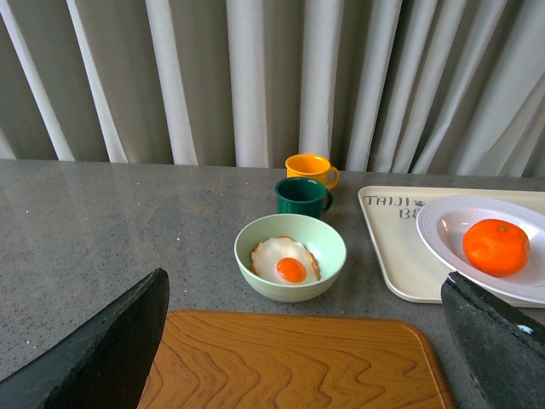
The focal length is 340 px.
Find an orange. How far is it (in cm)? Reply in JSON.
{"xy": [496, 244], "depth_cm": 40.4}
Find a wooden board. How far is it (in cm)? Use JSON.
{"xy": [218, 360], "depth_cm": 31.5}
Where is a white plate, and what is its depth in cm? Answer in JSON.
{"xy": [444, 221], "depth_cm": 51.1}
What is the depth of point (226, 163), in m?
0.728
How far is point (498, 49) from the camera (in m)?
0.560
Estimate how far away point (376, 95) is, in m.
0.589
